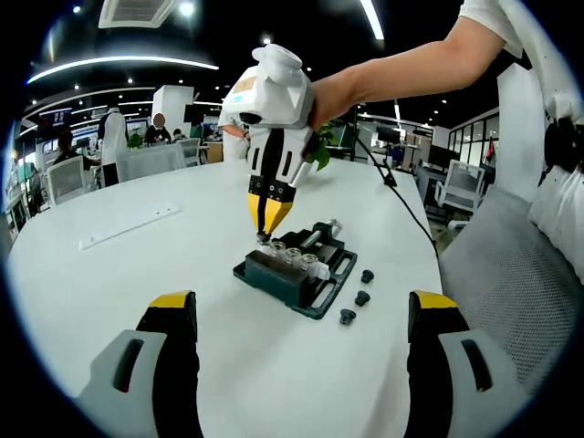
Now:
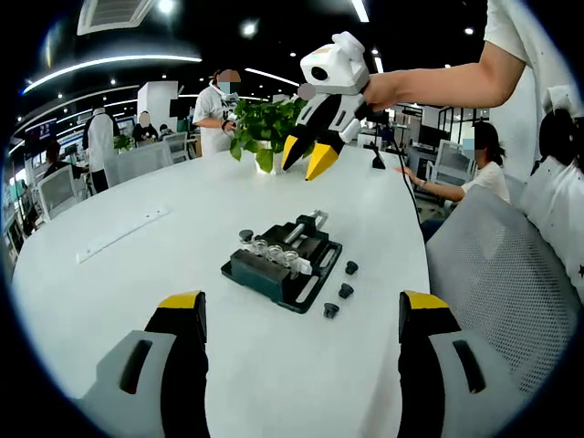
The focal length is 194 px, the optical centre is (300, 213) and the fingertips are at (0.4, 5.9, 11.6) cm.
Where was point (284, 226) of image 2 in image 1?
[299, 233]
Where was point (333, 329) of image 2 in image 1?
[348, 335]
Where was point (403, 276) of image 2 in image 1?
[417, 285]
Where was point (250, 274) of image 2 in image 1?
[265, 275]
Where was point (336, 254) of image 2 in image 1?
[351, 262]
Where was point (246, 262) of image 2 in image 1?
[263, 263]
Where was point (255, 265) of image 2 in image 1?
[271, 267]
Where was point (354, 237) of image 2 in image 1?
[369, 248]
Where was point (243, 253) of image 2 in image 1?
[259, 254]
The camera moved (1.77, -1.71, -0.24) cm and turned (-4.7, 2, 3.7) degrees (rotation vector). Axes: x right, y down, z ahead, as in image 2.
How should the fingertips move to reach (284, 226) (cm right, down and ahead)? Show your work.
Same point in image 1: (299, 233)
Lens distortion: small
With the camera's turn undone = (299, 233) rotated by (4.7, -2, -3.7) degrees = (293, 217)
Parallax in x = 293 − 284 = 9 px, too small to triangulate
Estimated depth ≈ 34.2 cm
Right of the camera = (x − centre x) × depth ÷ focal length = (284 − 300) × 34.2 ÷ 194 = -2.8 cm
Down from the camera = (y − centre y) × depth ÷ focal length = (226 − 213) × 34.2 ÷ 194 = 2.3 cm
From the fingertips = (right, down, depth) − fingertips = (-2.8, 2.3, 34.2) − (0.4, 5.9, 11.6) = (-3.2, -3.6, 22.6) cm
If I closed now, would that point be between the fingertips? no
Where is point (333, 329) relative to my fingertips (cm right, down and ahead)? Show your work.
Same point in image 1: (348, 335)
Lens distortion: too large to triangulate
Estimated depth ≈ 19.0 cm
Right of the camera ≈ 3.8 cm
Down from the camera ≈ 13.2 cm
From the fingertips = (right, down, depth) − fingertips = (3.8, 13.2, 19.0) − (0.4, 5.9, 11.6) = (3.4, 7.3, 7.4) cm
If I closed now, would that point be between the fingertips? no
